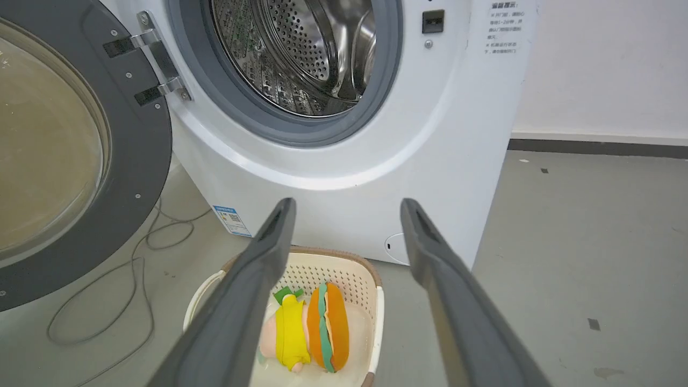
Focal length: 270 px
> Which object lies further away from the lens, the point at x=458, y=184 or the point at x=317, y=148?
point at x=317, y=148
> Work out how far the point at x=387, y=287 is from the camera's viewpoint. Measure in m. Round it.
0.57
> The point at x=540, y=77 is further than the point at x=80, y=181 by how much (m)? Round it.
0.33
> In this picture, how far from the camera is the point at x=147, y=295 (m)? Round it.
0.67
